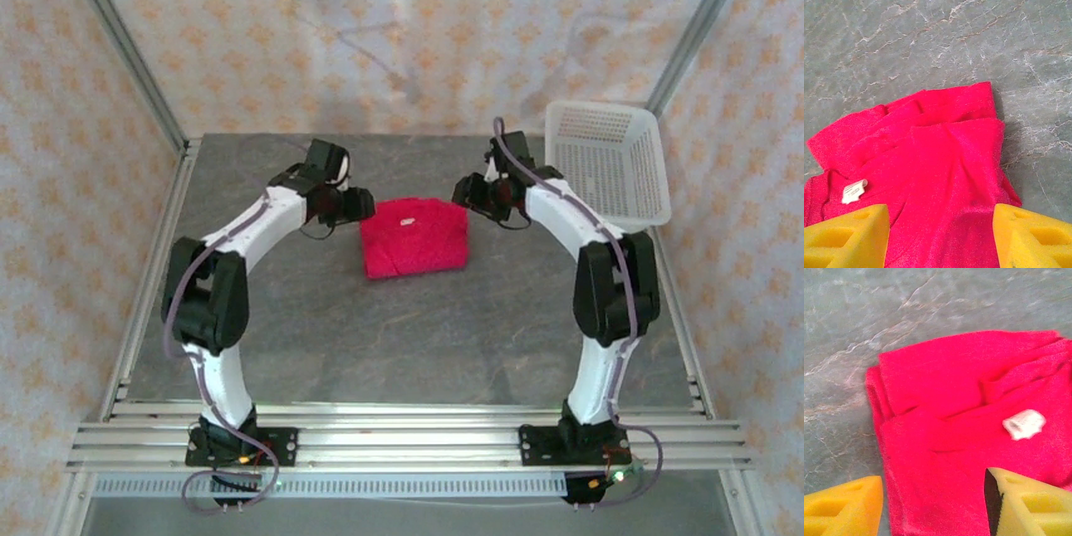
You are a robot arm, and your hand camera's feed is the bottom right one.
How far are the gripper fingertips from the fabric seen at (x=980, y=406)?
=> 10.7 centimeters.
